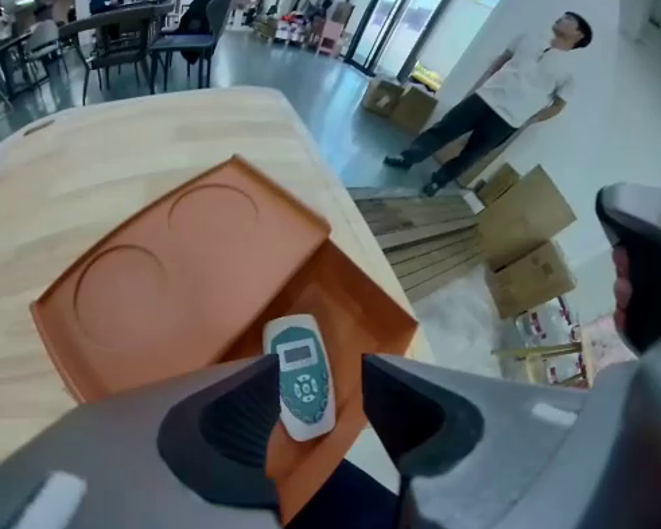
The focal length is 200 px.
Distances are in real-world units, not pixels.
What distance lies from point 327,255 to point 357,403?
148mm

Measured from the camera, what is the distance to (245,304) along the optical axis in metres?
0.143

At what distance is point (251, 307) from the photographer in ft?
0.472

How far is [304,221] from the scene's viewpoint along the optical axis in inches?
7.57

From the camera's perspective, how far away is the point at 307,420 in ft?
0.485

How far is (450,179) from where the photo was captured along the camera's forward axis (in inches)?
49.37

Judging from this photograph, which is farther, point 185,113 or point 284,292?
point 185,113

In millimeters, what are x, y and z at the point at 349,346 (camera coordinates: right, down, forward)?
(21, 90, 216)

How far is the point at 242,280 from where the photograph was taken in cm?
14.9

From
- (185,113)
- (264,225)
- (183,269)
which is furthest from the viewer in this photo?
(185,113)

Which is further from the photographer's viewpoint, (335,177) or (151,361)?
(335,177)

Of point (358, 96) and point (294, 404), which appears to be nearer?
point (294, 404)

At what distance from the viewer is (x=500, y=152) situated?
1.422 metres

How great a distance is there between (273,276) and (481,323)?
73.11 inches

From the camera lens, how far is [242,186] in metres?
0.184

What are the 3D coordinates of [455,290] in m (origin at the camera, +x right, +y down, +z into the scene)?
(0.972, 0.204, 1.454)

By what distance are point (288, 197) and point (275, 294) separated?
0.095 metres

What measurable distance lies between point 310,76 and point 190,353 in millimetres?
2950

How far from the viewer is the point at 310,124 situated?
4.231ft

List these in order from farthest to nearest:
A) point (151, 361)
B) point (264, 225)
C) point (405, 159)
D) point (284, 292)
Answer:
point (405, 159) > point (284, 292) > point (264, 225) > point (151, 361)

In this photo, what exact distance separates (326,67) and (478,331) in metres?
3.825

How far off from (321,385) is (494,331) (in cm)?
198.4

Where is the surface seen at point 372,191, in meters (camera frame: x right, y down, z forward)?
(0.256, -0.440, 1.183)
